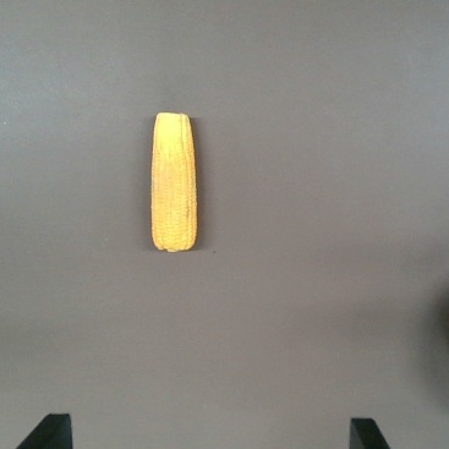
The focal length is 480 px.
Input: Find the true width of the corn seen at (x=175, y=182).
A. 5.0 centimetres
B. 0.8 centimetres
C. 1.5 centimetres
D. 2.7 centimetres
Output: A.
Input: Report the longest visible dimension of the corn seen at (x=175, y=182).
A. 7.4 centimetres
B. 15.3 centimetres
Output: B.
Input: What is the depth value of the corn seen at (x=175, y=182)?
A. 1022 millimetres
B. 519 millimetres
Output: B.
